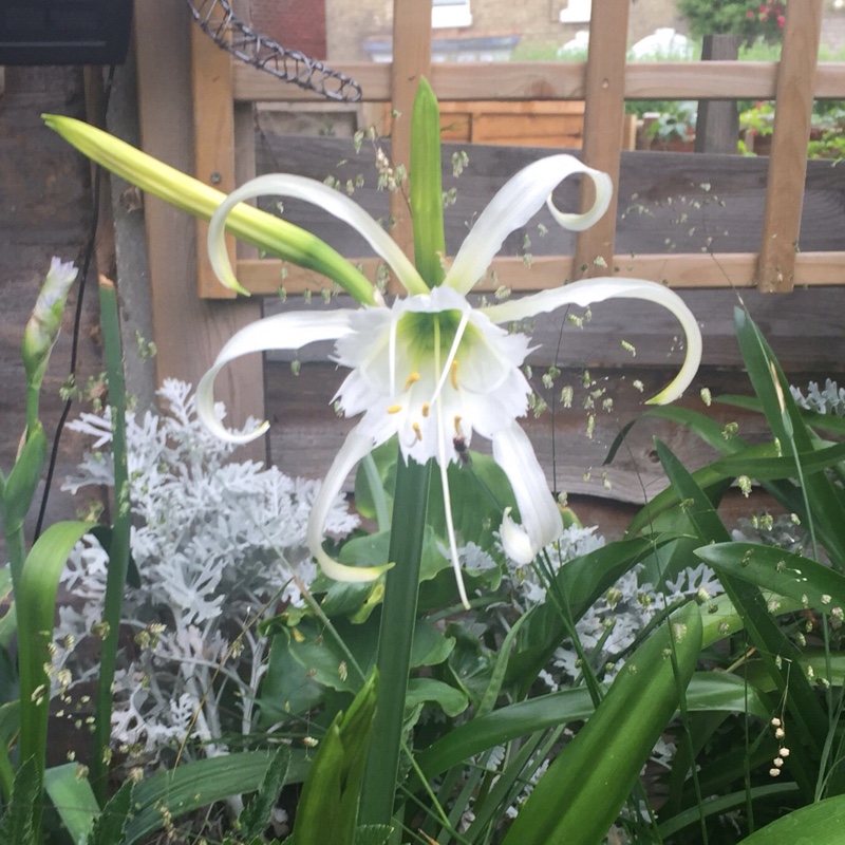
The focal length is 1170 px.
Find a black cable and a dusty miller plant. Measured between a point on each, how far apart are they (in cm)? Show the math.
Black cable: at (79, 318), depth ≈ 70.1 cm
Dusty miller plant: at (189, 576), depth ≈ 56.9 cm
Offset in the image plane ≈ 16.5 cm
Depth offset = 70.1 − 56.9 = 13.2 cm
Distance = √(offset in the image plane² + depth offset²) = √(16.5² + 13.2²) = 21.1 cm
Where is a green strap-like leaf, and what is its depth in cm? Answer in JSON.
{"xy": [755, 624], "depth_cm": 48.7}
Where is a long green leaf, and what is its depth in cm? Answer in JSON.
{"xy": [116, 539], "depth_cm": 45.9}
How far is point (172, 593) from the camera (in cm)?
55.1
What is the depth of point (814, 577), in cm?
46.5
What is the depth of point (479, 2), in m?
0.750
